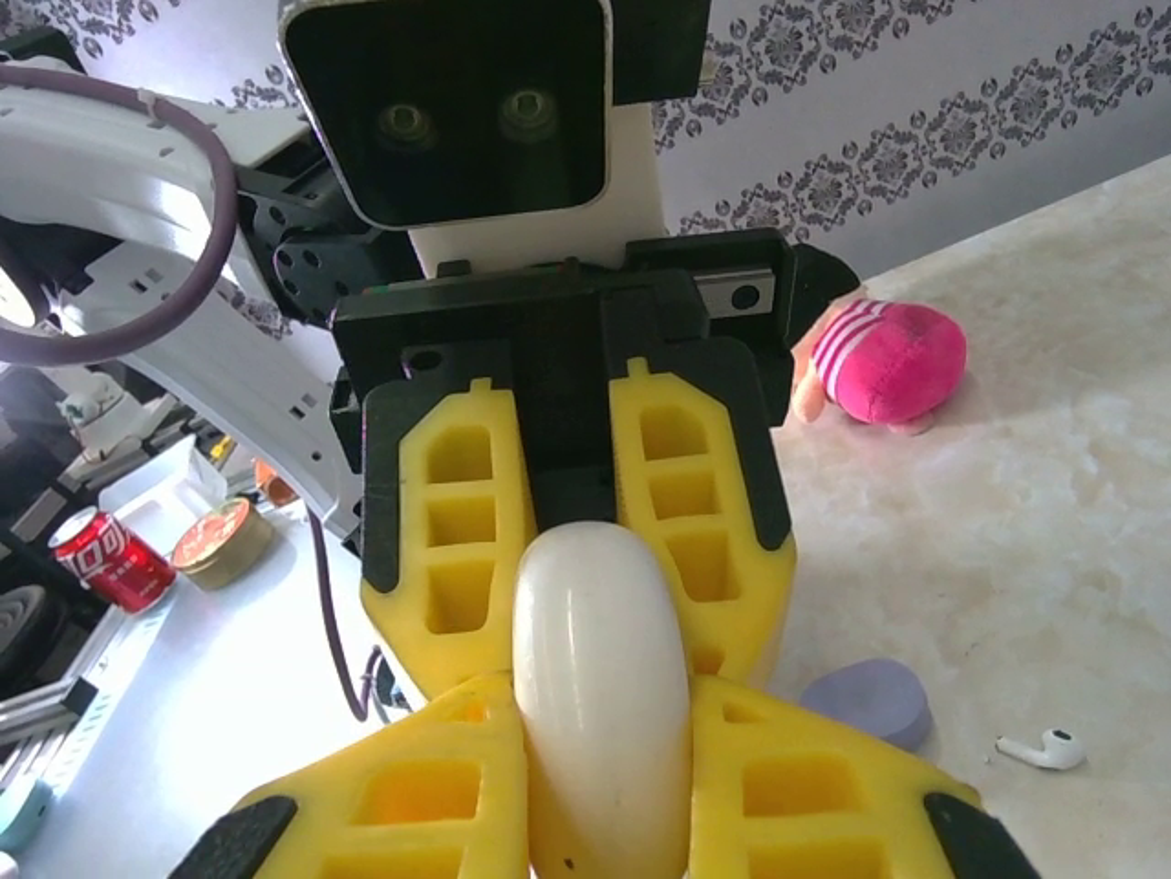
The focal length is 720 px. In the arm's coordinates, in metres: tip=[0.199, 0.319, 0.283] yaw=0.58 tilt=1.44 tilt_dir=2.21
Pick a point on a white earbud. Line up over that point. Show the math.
White earbud: pixel (1058, 751)
Where the gripper would land: (590, 719)
Gap right in the image ≈ 0.099 m
Gap up in the image ≈ 0.116 m (measured in the arm's xy plane; from this camera angle, the point appears below the landing spot)
Image right, in the arm's axes = (cos(yaw), sin(yaw)) = (cos(0.58), sin(0.58)) = (0.836, 0.548)
Image up, in the arm's axes = (-sin(yaw), cos(yaw)) = (-0.548, 0.836)
Move = gap right * image right + gap up * image up = 0.099 * (0.836, 0.548) + 0.116 * (-0.548, 0.836) = (0.019, 0.151) m
Target = tip + move = (0.199, 0.319) + (0.019, 0.151) = (0.218, 0.470) m
Length of the move = sqrt(0.019^2 + 0.151^2) = 0.152 m
Lined up before moving (within 0.02 m)? 0.152 >= 0.02, so no
